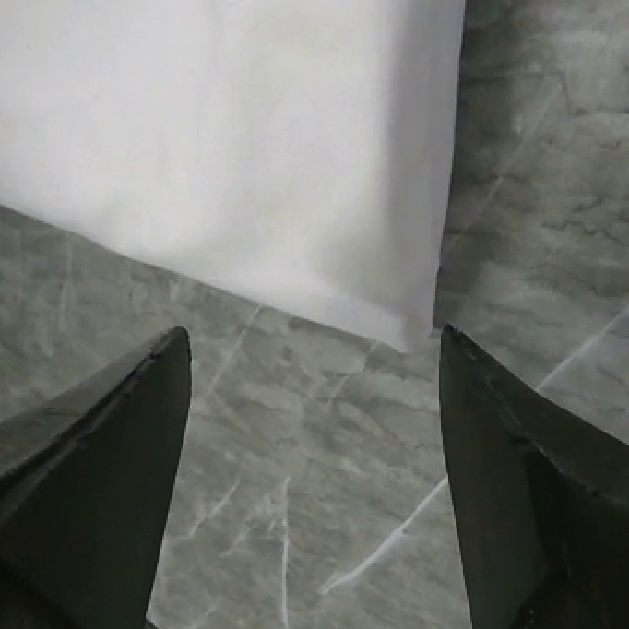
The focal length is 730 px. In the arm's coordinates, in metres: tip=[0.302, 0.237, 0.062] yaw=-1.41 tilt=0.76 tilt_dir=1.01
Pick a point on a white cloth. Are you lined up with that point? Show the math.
White cloth: pixel (168, 37)
Where the gripper would land if lowered vertically: (367, 308)
Gap right in the picture: about -0.060 m
Gap up in the picture: about 0.055 m
Picture right, in the arm's axes = (cos(yaw), sin(yaw)) = (cos(-1.41), sin(-1.41)) = (0.160, -0.987)
Picture up, in the arm's axes = (-sin(yaw), cos(yaw)) = (0.987, 0.160)
Move = gap right * picture right + gap up * picture up = -0.060 * (0.160, -0.987) + 0.055 * (0.987, 0.160) = (0.045, 0.068) m
Goal = tip + move = (0.302, 0.237) + (0.045, 0.068) = (0.347, 0.305) m
Distance to move = sqrt(0.045^2 + 0.068^2) = 0.082 m
Lined up (within 0.02 m)? 0.082 >= 0.02, so no
